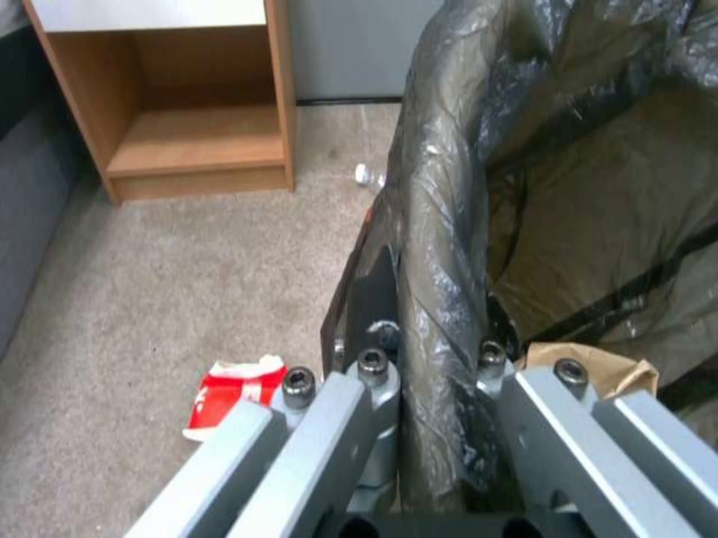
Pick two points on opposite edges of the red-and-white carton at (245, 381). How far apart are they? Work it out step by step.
True span ≈ 13.3 cm
Opposite edges: (192, 410), (282, 362)
Span in the image = sqrt((282 - 192)^2 + (410 - 362)^2) = 102 px
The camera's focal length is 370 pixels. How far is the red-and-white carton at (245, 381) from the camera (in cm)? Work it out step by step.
Distance = focal length * true span / span in the image = 370 * 13.3 / 102 = 48.2 cm
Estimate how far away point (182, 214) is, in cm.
75.3
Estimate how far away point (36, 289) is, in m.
0.641
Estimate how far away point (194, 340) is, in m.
0.585
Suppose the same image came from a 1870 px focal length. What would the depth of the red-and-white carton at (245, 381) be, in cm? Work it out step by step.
Distance = focal length * true span / span in the image = 1870 * 13.3 / 102 = 243.8 cm
